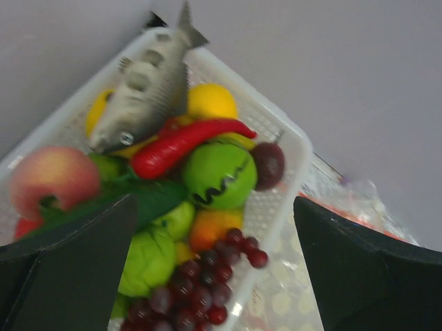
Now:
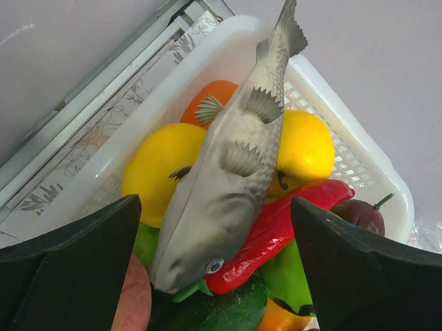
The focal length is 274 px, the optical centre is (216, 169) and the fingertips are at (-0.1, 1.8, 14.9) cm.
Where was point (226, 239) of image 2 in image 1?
[130, 119]
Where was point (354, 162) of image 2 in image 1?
[258, 116]
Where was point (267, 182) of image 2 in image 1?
[160, 99]
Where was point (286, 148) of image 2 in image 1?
[195, 100]
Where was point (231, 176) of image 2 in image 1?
[134, 91]
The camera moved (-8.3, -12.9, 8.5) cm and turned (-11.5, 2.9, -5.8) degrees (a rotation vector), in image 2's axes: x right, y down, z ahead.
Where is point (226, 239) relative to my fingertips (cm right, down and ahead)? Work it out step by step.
In image 1: (130, 119)
Lens distortion: small
Corrected for the turn = (130, 119) rotated by (11.5, -2.9, 5.8) degrees = (117, 48)
Parallax in y = 48 - 239 = -191 px
Pixels from centre = 48 - 169 = -121 px
Depth = (focal length · move down - pixels from centre · move ahead) / parallax = (274 · (-12.9) - (-121) · 8.5) / (-191) = (-3534.6 - (-1028.5)) / (-191) = -2506.1 / (-191) = 13.1 cm
Right of the camera = (x - centre x) · depth / focal length = (226 - 216) · 13.1 / 274 = 0.5 cm
Down from the camera = (y - centre y) · depth / focal length = (239 - 169) · 13.1 / 274 = 3.3 cm
From the fingertips = (right, down, depth) - fingertips = (0.5, 3.3, 13.1) - (-0.1, 1.8, 14.9) = (0.6, 1.5, -1.8) cm
Between the fingers? yes
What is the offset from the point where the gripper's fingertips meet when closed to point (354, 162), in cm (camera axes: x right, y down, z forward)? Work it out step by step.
In image 1: (258, 116)
Lens distortion: small
Corrected for the turn = (258, 116) rotated by (11.5, -2.9, 5.8) degrees = (254, 61)
Parallax in y = 61 - 162 = -101 px
Pixels from centre = 61 - 169 = -108 px
Depth = (focal length · move down - pixels from centre · move ahead) / parallax = (274 · (-12.9) - (-108) · 8.5) / (-101) = (-3534.6 - (-918)) / (-101) = -2616.6 / (-101) = 25.9 cm
Right of the camera = (x - centre x) · depth / focal length = (354 - 216) · 25.9 / 274 = 13.0 cm
Down from the camera = (y - centre y) · depth / focal length = (162 - 169) · 25.9 / 274 = -0.7 cm
From the fingertips = (right, down, depth) - fingertips = (13.0, -0.7, 25.9) - (-0.1, 1.8, 14.9) = (13.1, -2.5, 11.0) cm
Between the fingers? no
